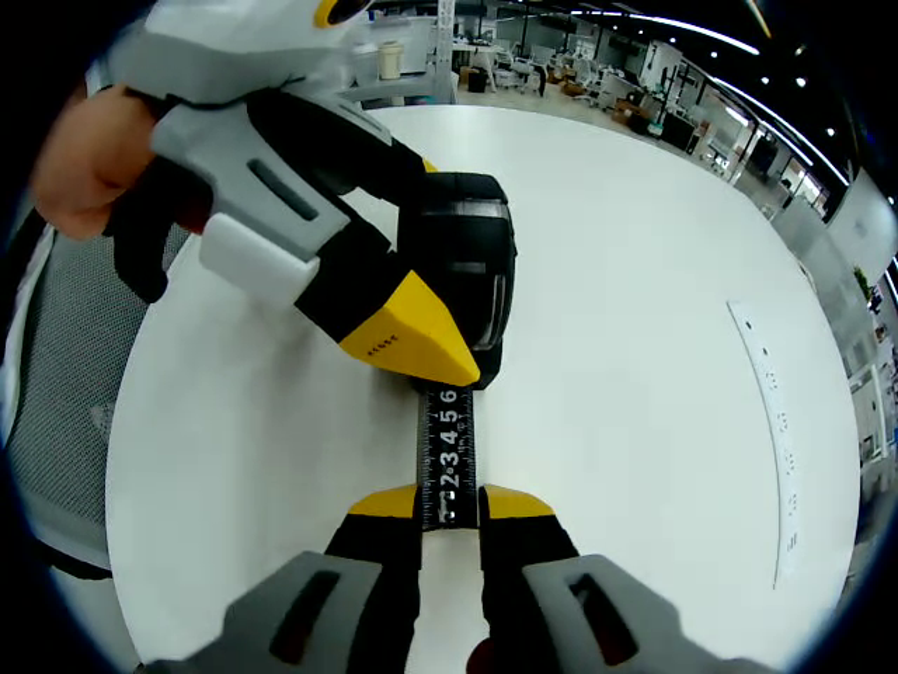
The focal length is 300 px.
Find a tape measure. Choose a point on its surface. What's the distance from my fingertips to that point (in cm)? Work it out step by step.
Where the fingertips would meet: pixel (463, 482), depth ≈ 12.5 cm
Tape measure: pixel (446, 462), depth ≈ 11.3 cm
Ahead = object depth − fingertip depth = 11.3 − 12.5 = -1.2 cm
Right of the fingertips ≈ -0.7 cm
Down from the fingertips ≈ -1.5 cm
Distance = √(ahead² + right² + down²) = √((-1.2)² + (-0.7)² + (-1.5)²) = 2.0 cm
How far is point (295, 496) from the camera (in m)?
0.119
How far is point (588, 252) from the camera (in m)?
0.211
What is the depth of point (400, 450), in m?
0.135
